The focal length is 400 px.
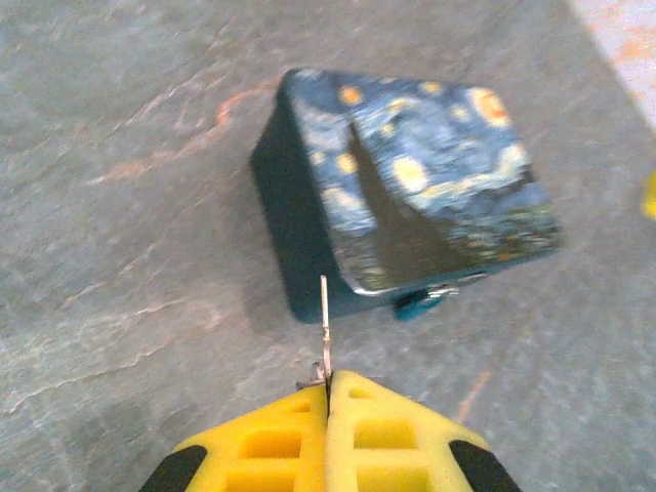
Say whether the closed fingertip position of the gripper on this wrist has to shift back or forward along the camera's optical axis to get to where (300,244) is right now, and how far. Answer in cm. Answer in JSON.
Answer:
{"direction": "forward", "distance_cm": 12.3}

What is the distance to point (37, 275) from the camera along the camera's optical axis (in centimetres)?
19.5

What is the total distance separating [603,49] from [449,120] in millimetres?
627

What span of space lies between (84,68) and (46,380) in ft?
0.604

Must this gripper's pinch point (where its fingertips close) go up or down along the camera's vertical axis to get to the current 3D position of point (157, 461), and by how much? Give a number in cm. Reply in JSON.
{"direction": "down", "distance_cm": 6.6}

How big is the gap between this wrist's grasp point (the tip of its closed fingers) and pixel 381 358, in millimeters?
172

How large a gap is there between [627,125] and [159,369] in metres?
0.669

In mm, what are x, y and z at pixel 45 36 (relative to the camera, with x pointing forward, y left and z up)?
(243, 169, 128)

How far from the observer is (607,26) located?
0.665m

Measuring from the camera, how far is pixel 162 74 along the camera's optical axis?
26.9 centimetres

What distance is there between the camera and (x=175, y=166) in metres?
0.247

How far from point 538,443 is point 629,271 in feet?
0.809

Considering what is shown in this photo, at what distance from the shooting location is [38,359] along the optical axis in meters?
0.183

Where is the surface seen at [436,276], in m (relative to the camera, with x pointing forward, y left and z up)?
(0.202, -0.057, -0.015)

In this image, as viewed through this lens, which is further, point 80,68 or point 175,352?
point 80,68

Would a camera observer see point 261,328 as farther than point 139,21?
No

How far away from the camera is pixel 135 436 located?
0.187m

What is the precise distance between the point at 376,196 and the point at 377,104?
63 millimetres

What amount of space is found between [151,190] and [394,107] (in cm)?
15.1

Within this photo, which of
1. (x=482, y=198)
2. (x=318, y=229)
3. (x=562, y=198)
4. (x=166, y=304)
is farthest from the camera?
(x=562, y=198)

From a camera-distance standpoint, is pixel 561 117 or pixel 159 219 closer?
pixel 159 219

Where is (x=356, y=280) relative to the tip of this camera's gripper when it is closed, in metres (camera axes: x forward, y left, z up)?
(0.087, -0.014, 0.020)

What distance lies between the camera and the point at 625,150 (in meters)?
0.529

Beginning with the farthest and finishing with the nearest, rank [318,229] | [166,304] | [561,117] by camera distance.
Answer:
[561,117], [166,304], [318,229]

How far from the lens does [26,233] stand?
0.199 meters

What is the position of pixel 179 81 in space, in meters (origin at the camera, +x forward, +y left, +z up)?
(0.272, 0.097, 0.112)

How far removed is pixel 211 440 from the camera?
6.7 cm
